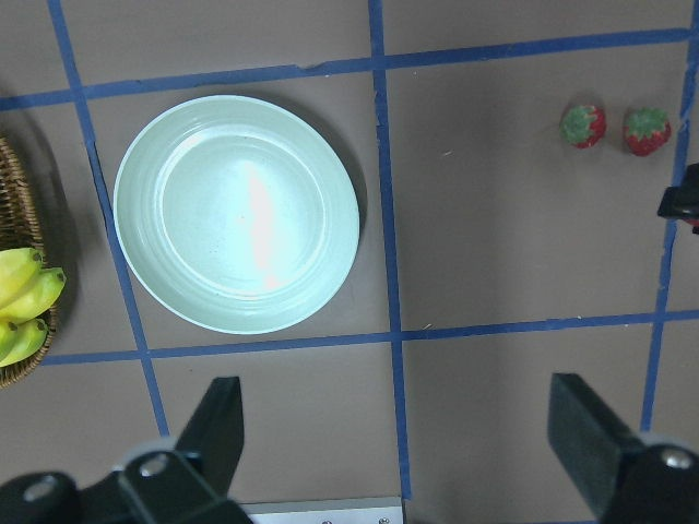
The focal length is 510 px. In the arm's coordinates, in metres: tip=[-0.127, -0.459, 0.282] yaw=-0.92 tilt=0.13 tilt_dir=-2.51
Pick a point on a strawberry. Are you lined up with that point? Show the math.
Strawberry: at (647, 126)
Where the gripper would land: (379, 196)
Offset right in the image ≈ 0.197 m
Offset up in the image ≈ 0.056 m
Image right, in the arm's axes = (cos(yaw), sin(yaw)) = (cos(-0.92), sin(-0.92)) = (0.606, -0.796)
Image up, in the arm's axes = (-sin(yaw), cos(yaw)) = (0.796, 0.606)
Move = offset right × image right + offset up × image up = 0.197 × (0.606, -0.796) + 0.056 × (0.796, 0.606) = (0.164, -0.123) m
Goal = tip + move = (-0.127, -0.459) + (0.164, -0.123) = (0.037, -0.582) m
Distance to move = √(0.164² + (-0.123)²) = 0.205 m
Lined up (within 0.02 m)? 0.205 ≥ 0.02, so no
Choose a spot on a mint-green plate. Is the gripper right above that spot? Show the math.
Mint-green plate: at (236, 215)
Where the gripper would land: (379, 196)
Offset right in the image ≈ -0.120 m
Offset up in the image ≈ -0.013 m
Image right, in the arm's axes = (cos(yaw), sin(yaw)) = (cos(-0.92), sin(-0.92)) = (0.606, -0.796)
Image up, in the arm's axes = (-sin(yaw), cos(yaw)) = (0.796, 0.606)
Move = offset right × image right + offset up × image up = -0.120 × (0.606, -0.796) + (-0.013) × (0.796, 0.606) = (-0.083, 0.088) m
Goal = tip + move = (-0.127, -0.459) + (-0.083, 0.088) = (-0.210, -0.371) m
Distance to move = √((-0.083)² + 0.088²) = 0.121 m
Lined up (within 0.02 m)? 0.121 ≥ 0.02, so no
